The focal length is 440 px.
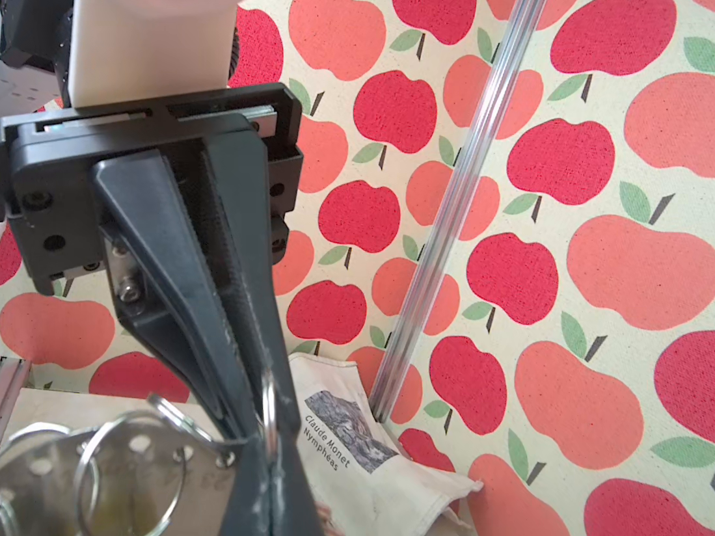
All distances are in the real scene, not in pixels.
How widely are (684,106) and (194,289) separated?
78.5cm

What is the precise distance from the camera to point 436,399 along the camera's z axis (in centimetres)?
95.9

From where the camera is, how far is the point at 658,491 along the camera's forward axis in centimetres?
65.7

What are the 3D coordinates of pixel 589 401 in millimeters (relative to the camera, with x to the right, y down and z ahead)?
(316, 170, 733)

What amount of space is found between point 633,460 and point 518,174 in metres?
0.45

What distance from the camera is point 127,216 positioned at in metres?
0.11

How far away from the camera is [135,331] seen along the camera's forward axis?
0.14 metres

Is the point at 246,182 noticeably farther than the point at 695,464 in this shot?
No

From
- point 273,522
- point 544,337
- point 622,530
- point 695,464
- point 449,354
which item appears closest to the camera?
point 273,522

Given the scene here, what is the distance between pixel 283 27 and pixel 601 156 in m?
0.55

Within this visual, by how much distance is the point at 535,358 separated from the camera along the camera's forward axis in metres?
0.81

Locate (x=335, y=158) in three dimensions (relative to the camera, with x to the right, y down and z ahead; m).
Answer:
(-0.046, -0.198, 0.827)

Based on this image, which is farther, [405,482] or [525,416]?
[525,416]

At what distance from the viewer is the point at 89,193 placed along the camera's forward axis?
0.377 feet

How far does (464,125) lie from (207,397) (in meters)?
0.91

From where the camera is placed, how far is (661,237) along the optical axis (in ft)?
2.26

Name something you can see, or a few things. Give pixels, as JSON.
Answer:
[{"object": "flat grey oval metal keyring", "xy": [198, 491]}, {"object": "small silver split ring", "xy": [269, 406]}]

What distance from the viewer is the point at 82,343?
2.370ft
